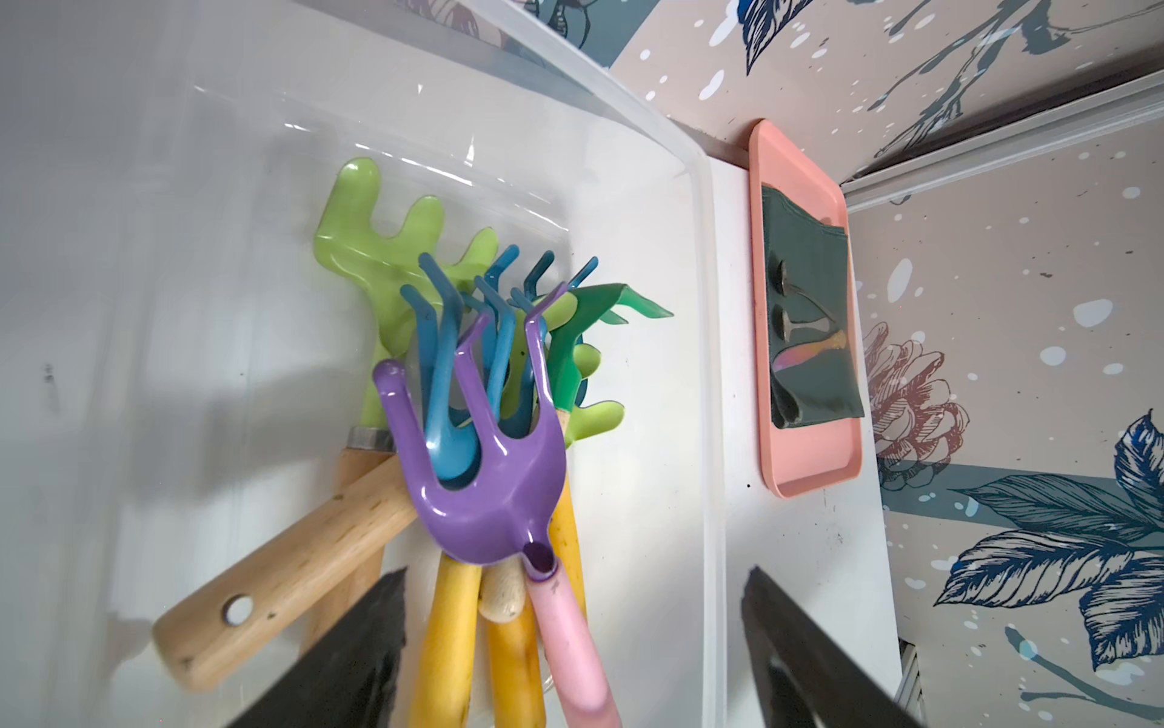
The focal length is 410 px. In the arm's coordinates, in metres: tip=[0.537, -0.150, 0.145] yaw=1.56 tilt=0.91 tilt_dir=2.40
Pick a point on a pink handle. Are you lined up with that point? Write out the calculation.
Pink handle: pixel (574, 645)
Spot straight below the gripper: (454, 532)
Offset right in the image ≈ 0.059 m
Offset up in the image ≈ -0.053 m
Image right, in the arm's axes = (cos(yaw), sin(yaw)) = (cos(1.56), sin(1.56)) = (0.011, 1.000)
Image up, in the arm's axes = (-sin(yaw), cos(yaw)) = (-1.000, 0.011)
Move = offset right · image right + offset up · image up = 0.059 · (0.011, 1.000) + (-0.053) · (-1.000, 0.011) = (0.054, 0.058) m
Goal = tip + move = (0.537, -0.150) + (0.054, 0.058) = (0.591, -0.092) m
Length of the move = √(0.054² + 0.058²) = 0.079 m
Lined up (within 0.02 m)? 0.079 ≥ 0.02, so no
